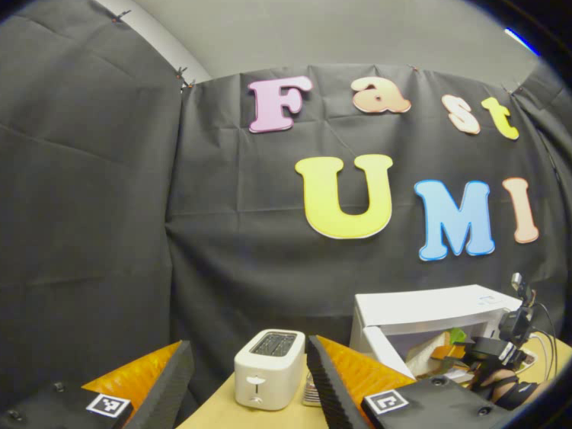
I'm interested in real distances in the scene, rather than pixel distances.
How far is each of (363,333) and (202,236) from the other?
63.2 cm

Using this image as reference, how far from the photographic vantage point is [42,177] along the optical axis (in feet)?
1.227

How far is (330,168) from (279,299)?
54.8 centimetres

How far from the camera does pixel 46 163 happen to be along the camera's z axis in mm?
384

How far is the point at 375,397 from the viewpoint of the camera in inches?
2.48

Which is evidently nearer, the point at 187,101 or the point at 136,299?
the point at 136,299

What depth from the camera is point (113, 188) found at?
0.607 m

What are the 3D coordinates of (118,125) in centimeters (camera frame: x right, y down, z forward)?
(-55.8, -37.0, 64.4)

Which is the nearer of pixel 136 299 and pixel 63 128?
pixel 63 128

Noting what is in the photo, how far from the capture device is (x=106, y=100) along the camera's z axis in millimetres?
589

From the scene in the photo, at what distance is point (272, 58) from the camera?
2.187 meters

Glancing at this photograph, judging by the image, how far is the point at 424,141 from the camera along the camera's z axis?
2.813 feet

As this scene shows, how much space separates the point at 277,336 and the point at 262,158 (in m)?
0.703

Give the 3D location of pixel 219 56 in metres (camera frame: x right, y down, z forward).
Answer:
(-0.642, -2.070, 2.157)

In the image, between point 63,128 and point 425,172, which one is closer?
point 63,128

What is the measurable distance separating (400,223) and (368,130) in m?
0.435

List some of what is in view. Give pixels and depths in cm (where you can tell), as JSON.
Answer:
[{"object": "white toaster", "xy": [270, 369], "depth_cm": 39.1}, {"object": "sandwich", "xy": [447, 338]}, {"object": "microwave", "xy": [428, 308], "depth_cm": 46.1}]

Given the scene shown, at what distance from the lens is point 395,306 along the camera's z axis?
1.683 feet
